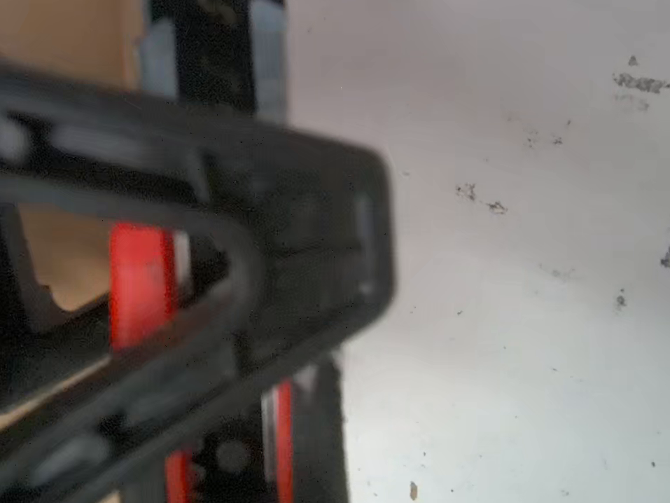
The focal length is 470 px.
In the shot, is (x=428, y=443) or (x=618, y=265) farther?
(x=618, y=265)

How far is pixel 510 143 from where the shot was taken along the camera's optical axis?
33.0 cm

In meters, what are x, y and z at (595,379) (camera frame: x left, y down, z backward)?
(-0.144, 0.070, -0.295)

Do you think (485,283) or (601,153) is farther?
(601,153)

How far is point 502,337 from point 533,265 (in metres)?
0.045

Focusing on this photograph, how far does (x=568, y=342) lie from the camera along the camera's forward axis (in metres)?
0.300

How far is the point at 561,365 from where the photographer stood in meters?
0.297

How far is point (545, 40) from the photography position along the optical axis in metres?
0.347

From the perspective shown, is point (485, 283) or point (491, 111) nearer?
point (485, 283)

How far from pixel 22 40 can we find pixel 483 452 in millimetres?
296

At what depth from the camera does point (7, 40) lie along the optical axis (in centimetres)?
16.1

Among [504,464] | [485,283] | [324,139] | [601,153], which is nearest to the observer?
[324,139]

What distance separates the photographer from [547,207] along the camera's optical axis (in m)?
0.320

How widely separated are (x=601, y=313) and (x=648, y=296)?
0.027 meters

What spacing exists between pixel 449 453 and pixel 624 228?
163 mm

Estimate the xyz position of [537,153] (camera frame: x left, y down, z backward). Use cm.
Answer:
(-12.2, -5.6, -32.8)

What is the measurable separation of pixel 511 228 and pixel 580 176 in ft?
0.167

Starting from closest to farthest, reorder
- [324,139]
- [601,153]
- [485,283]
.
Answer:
[324,139]
[485,283]
[601,153]

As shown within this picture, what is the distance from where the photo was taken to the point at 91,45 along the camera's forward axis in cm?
15.9

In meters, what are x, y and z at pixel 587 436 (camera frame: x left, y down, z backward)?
(-0.138, 0.098, -0.288)

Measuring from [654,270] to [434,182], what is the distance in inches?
5.17

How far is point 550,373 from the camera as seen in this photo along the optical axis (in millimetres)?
295

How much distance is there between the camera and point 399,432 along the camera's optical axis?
28.6 centimetres
